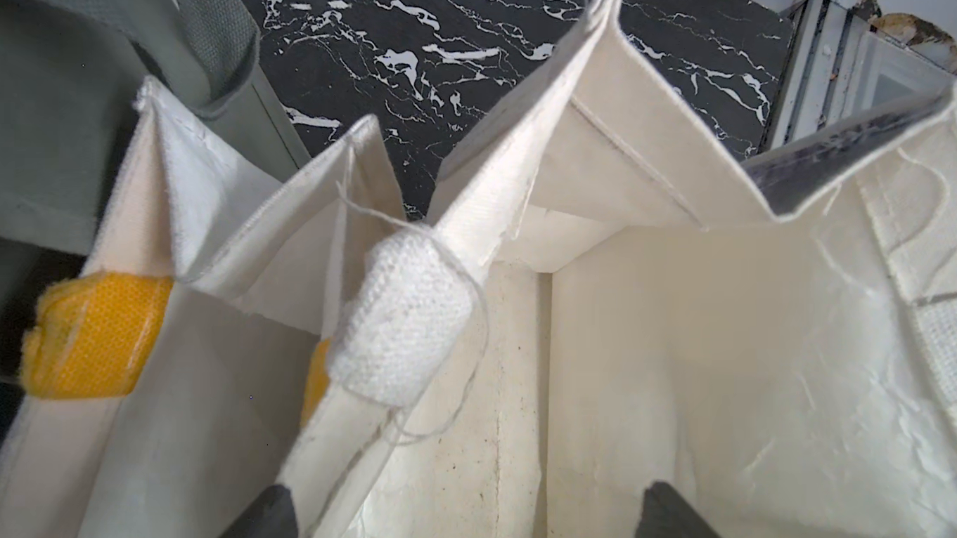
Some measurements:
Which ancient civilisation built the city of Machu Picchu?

The Inca

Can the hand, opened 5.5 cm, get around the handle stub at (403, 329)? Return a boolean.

true

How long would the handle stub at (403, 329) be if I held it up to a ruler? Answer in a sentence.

It comes to about 3.7 cm.

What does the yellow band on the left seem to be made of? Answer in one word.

Fabric

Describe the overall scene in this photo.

The camera looks down into open, cream-coloured bags or bins with folded sides, with bands of yellow and white woven fabric at their edges. A grey-green fabric item is at the upper left, and a black surface with white marbling lies behind. Two dark gripper tips show at the bottom edge.

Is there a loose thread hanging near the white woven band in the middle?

Yes, there is.

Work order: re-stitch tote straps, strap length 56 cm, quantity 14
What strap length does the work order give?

The work order gives a strap length of 56 cm.

